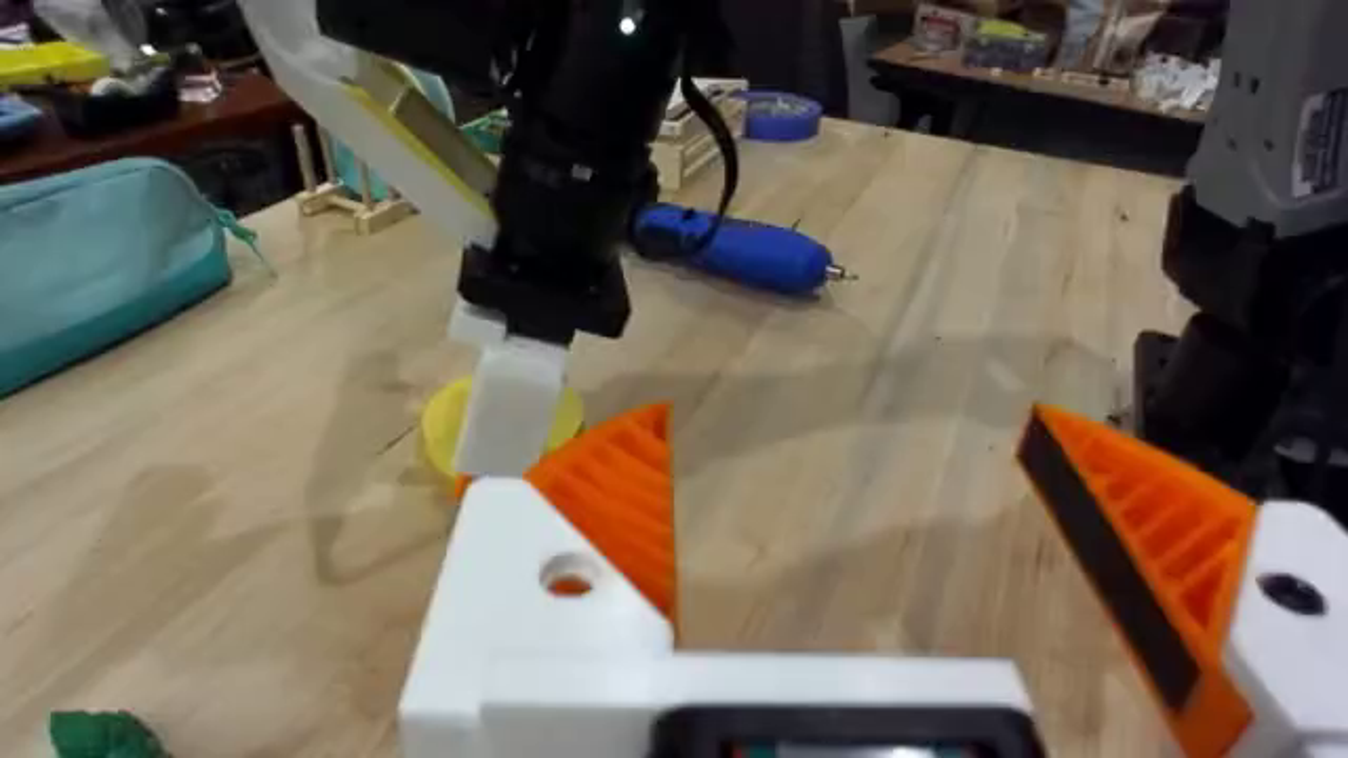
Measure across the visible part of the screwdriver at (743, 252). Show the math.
Actual size ≈ 4.6 cm
Edge pixels: (737, 281), (751, 222)
Size in the image = √((751 − 737)² + (281 − 222)²) = 61 px
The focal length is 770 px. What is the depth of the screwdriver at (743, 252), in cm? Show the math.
Distance from the camera = focal length × actual size ÷ size in the image = 770 × 4.6 ÷ 61 = 58.1 cm
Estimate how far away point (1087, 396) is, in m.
0.492
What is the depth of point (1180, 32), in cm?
146.4
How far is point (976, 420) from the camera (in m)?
0.469
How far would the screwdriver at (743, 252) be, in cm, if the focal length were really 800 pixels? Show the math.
Distance from the camera = focal length × actual size ÷ size in the image = 800 × 4.6 ÷ 61 = 60.3 cm
